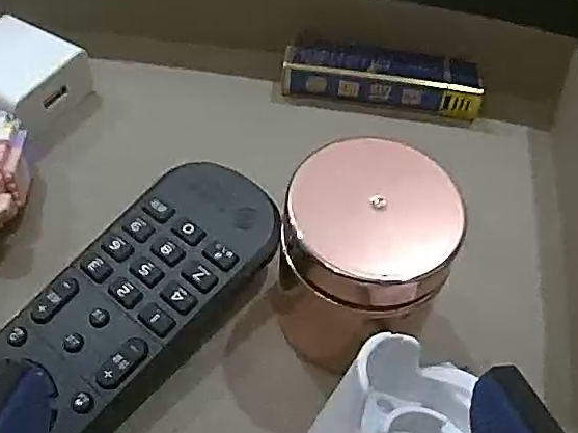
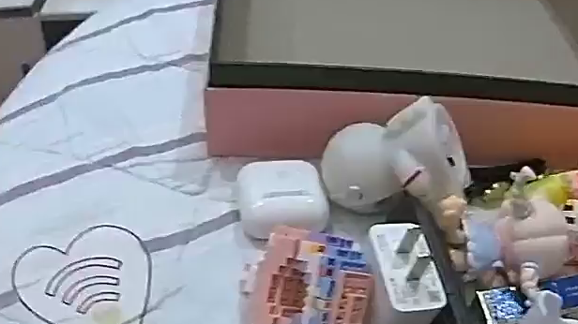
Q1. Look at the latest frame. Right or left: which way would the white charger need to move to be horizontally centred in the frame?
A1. Left.

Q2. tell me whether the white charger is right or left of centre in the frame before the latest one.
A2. Left.

